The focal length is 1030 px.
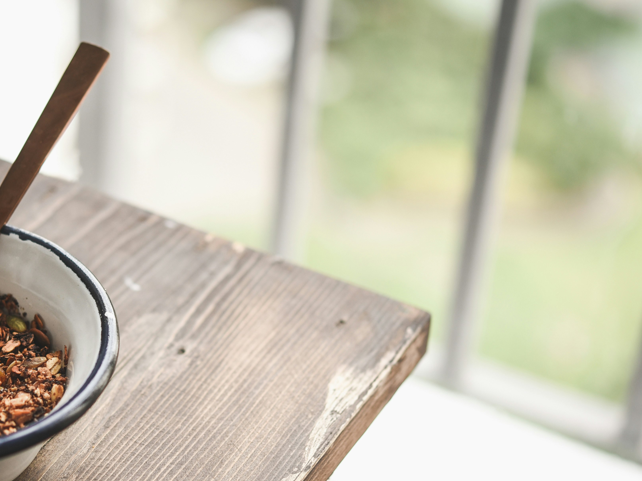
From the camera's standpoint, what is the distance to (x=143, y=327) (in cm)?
69

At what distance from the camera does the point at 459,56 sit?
2538 mm

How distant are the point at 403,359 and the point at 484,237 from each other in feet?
2.13

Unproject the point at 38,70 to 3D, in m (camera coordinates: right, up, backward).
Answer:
(-0.40, 0.24, -1.43)

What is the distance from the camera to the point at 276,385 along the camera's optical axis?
2.17 feet

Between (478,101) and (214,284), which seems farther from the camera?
(478,101)

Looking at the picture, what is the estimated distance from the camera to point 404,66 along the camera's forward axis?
2517 millimetres

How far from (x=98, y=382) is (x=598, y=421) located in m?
1.08

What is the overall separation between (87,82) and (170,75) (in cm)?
195

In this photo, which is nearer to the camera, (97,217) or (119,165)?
(97,217)

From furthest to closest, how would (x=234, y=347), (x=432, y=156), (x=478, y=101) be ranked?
(x=432, y=156) > (x=478, y=101) > (x=234, y=347)

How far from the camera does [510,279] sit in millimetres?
2202

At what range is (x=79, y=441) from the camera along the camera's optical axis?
23.8 inches

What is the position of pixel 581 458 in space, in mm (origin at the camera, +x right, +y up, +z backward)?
(356, -300, -1445)

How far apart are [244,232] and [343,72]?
49cm

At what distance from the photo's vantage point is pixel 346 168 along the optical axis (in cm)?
255

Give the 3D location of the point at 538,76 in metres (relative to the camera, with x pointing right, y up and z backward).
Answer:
(0.45, 0.34, -2.22)

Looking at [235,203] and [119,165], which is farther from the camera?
[235,203]

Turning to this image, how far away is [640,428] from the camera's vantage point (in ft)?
4.58

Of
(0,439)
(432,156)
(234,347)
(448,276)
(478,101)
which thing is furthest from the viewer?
(432,156)

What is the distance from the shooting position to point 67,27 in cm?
144

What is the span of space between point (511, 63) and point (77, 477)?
828 mm

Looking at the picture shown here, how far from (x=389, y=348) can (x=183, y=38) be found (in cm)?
207
